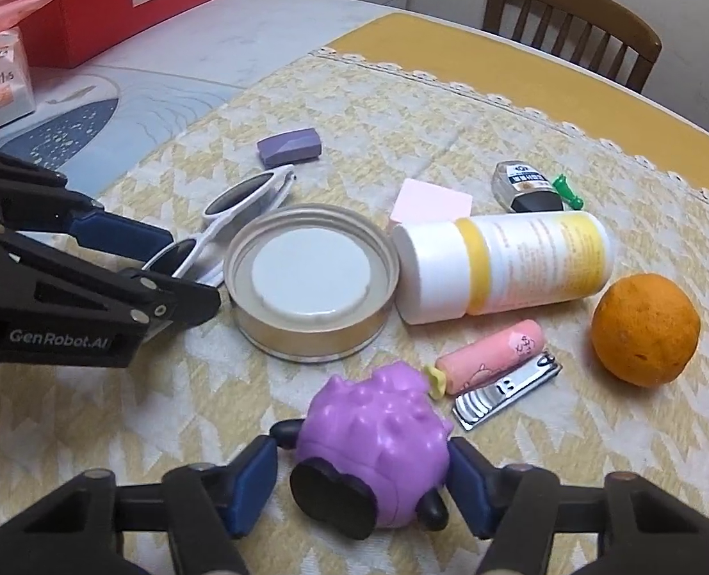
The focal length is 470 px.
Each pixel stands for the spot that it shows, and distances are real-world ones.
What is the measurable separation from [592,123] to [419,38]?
0.21 metres

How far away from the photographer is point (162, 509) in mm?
84

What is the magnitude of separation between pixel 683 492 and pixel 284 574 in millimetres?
181

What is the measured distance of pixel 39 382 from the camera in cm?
18.2

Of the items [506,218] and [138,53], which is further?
[138,53]

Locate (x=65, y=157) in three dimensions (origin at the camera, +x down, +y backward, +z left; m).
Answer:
(-0.104, -0.306, 0.218)

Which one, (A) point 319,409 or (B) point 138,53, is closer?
(A) point 319,409

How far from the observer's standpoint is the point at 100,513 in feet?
0.22

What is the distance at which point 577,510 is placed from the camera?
0.271 ft

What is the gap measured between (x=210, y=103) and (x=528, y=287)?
0.950ft

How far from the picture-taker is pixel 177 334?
206mm

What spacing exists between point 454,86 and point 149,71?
0.29 metres

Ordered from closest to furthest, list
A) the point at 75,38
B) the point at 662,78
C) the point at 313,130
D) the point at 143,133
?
the point at 313,130, the point at 143,133, the point at 75,38, the point at 662,78

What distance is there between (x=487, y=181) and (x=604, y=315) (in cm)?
13.6

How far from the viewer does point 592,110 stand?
402mm

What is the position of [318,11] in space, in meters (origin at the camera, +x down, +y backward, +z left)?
(-0.351, -0.529, 0.046)

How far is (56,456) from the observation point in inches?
6.32

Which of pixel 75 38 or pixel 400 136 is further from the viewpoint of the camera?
pixel 75 38

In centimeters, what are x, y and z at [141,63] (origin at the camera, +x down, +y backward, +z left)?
(-23.6, -42.0, 21.9)

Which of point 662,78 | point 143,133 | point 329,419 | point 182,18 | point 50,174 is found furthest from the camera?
point 662,78

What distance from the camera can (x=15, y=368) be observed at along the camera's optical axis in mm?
184

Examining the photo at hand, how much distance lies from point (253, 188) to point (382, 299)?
99 millimetres

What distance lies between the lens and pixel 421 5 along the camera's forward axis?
1099mm
